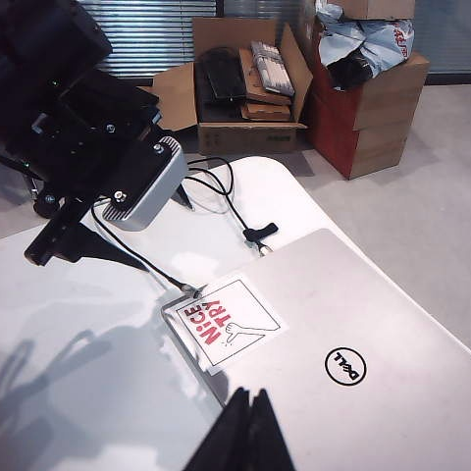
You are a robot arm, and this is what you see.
### If the arms must not cross, with one working from the image's left and the other from its right, which object goes to the left arm, the white sticker at pixel (229,321) or the silver Dell laptop at pixel (373,390)?
the white sticker

### If something struck the silver Dell laptop at pixel (373,390) on its right as seen in the photo, would the silver Dell laptop at pixel (373,390) move toward the edge or the middle of the frame?
the middle

